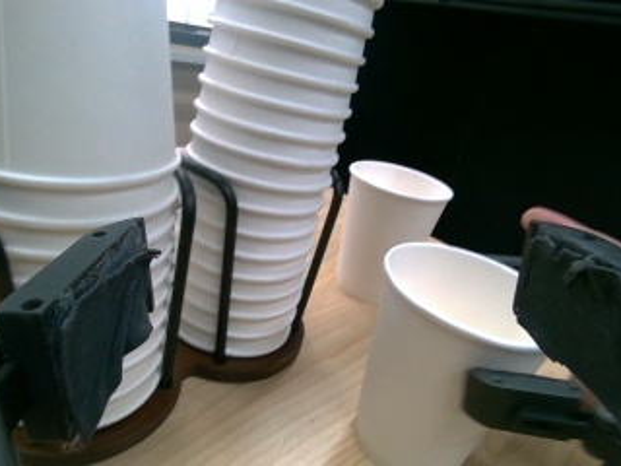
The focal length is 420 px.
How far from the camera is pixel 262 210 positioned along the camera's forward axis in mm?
222

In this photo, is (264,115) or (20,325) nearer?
(20,325)

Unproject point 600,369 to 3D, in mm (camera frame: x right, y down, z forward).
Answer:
(52, 25, 77)

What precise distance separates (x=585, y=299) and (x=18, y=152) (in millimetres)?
163

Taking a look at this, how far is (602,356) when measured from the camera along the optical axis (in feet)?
0.253

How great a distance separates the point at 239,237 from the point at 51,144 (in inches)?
4.28

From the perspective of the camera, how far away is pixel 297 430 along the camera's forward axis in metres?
0.240

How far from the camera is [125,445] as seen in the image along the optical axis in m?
0.203

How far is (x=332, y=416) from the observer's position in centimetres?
25.5

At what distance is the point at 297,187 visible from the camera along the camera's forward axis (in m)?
0.224

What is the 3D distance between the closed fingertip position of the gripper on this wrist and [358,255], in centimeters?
25.7

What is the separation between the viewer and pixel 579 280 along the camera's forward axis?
0.266ft

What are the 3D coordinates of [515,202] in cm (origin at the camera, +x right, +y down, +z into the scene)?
(51.6, -7.6, 108.8)

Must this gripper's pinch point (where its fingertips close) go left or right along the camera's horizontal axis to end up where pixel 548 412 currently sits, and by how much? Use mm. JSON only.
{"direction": "right", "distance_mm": 87}

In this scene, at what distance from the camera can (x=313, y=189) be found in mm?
231

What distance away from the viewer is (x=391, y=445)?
0.220 meters

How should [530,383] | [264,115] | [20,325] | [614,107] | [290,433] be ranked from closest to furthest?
[20,325], [530,383], [264,115], [290,433], [614,107]

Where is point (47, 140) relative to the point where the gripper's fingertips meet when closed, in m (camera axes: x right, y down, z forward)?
(-0.092, -0.038, 0.022)

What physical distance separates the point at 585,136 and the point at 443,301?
935 mm

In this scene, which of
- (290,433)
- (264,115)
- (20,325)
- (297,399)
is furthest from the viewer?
(297,399)

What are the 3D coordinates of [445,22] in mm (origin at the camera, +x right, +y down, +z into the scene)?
(357, -560, 1132)

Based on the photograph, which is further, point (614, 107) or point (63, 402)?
point (614, 107)

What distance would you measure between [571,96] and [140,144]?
108.6cm

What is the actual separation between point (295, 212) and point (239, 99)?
6.6 centimetres

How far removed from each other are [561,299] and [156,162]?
143 mm

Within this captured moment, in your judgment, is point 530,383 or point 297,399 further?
point 297,399

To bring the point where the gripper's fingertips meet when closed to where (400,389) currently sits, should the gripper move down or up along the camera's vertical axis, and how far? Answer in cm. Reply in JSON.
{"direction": "down", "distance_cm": 6.8}
